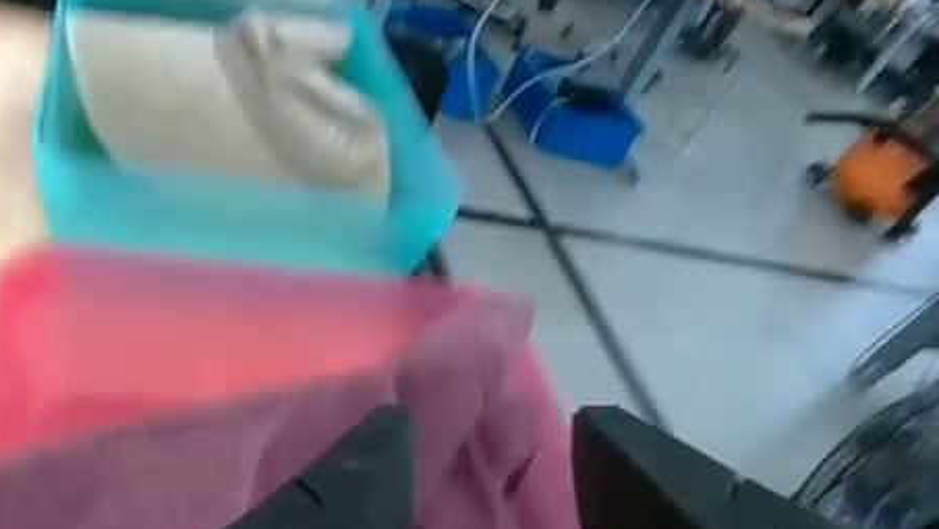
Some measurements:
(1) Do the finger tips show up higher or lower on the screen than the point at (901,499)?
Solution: higher
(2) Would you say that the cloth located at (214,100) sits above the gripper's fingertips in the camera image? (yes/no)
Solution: yes
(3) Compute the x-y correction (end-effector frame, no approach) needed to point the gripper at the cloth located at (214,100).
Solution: 11.6 cm to the left, then 3.5 cm up
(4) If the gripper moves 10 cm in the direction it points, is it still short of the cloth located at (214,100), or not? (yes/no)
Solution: yes
